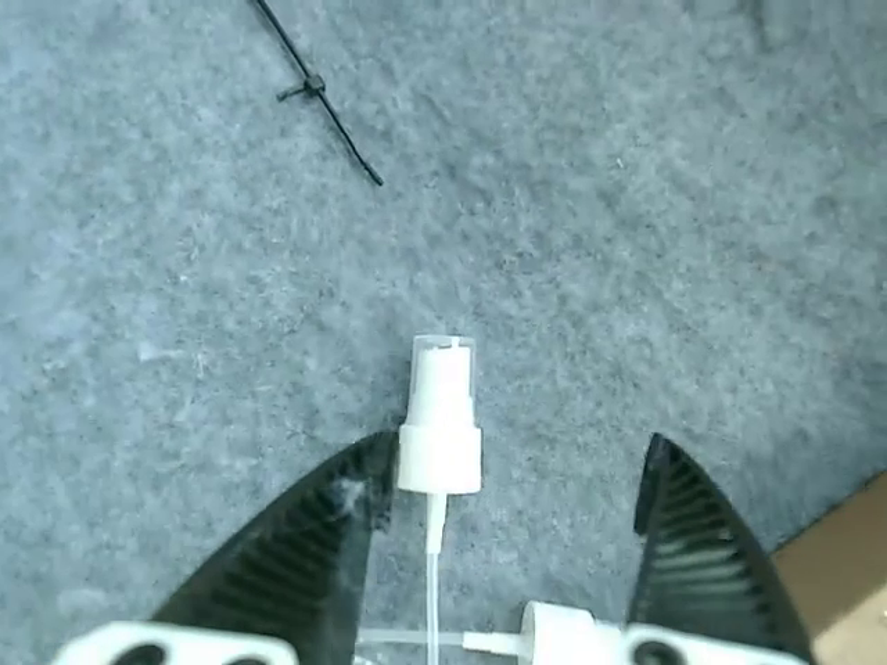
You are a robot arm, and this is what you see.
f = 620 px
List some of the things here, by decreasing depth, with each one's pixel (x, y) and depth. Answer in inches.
black cable tie: [313, 83]; 7.0 in
white spray pump: [440, 438]; 6.3 in
brown cardboard box: [835, 572]; 6.2 in

